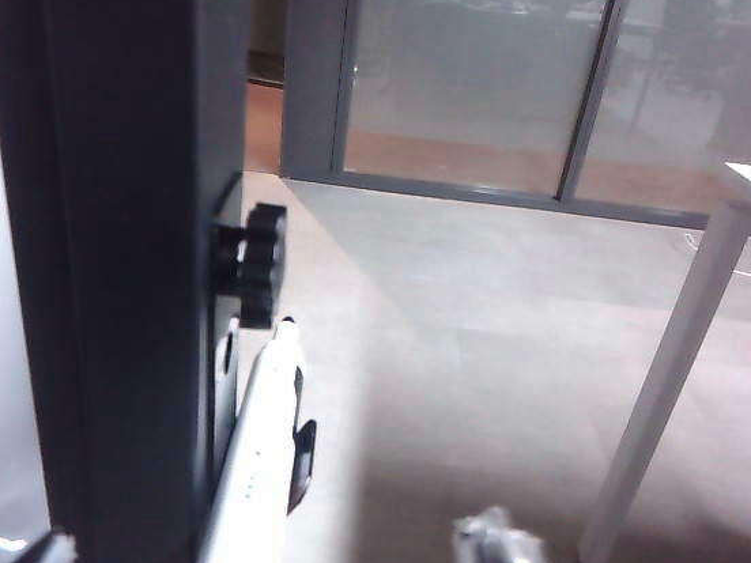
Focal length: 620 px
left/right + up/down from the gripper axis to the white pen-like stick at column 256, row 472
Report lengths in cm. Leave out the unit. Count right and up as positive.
-0.6, -2.0
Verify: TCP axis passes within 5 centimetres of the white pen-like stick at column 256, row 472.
yes
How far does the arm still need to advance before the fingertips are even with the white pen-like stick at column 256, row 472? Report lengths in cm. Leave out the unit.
3.1
